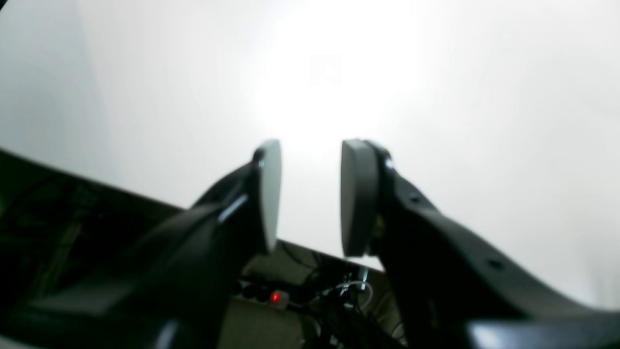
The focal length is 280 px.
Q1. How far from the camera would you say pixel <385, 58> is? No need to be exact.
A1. approximately 27 cm

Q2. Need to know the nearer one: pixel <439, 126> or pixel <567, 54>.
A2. pixel <439, 126>

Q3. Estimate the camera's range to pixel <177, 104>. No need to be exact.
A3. approximately 22 cm

